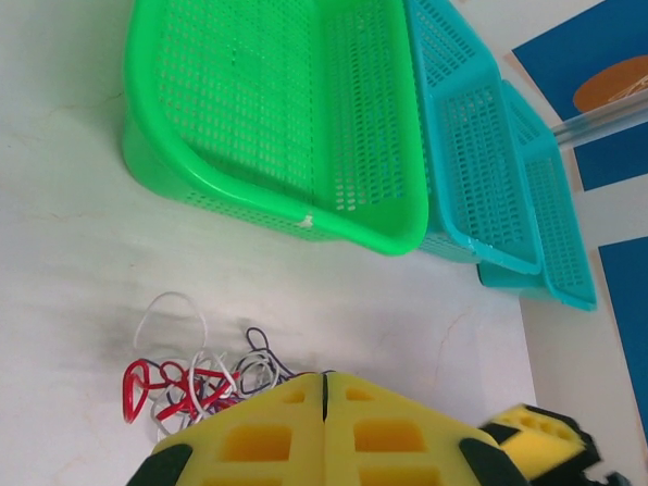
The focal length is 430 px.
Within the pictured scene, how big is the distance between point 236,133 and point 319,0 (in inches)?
9.23

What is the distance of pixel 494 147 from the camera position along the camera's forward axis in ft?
2.019

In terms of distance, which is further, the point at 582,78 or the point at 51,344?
the point at 582,78

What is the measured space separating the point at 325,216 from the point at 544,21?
0.549 m

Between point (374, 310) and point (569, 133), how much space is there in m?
0.637

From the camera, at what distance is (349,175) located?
41.5 centimetres

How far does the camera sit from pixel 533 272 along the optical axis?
1.727 ft

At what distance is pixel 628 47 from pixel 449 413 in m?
0.611

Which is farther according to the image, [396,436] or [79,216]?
[79,216]

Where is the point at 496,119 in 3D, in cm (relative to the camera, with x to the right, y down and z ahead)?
(25.2, -18.1, 62.3)

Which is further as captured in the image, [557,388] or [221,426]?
[557,388]

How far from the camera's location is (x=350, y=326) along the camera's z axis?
16.15 inches

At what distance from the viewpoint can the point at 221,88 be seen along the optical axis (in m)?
0.355

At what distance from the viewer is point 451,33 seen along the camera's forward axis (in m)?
0.587

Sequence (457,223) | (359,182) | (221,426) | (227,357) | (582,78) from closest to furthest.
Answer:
(221,426) → (227,357) → (359,182) → (457,223) → (582,78)

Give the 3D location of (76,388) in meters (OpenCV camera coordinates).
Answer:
(-0.135, 0.080, 0.231)

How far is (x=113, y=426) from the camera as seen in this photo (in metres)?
0.240

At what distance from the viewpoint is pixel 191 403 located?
0.862 ft

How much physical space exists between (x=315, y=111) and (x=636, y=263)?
24.45 inches

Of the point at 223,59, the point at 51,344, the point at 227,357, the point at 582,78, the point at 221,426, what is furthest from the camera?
the point at 582,78

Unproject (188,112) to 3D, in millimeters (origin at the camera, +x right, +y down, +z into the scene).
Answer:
(-104, -100, 325)

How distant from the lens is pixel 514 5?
0.580 meters

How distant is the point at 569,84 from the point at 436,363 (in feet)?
1.799
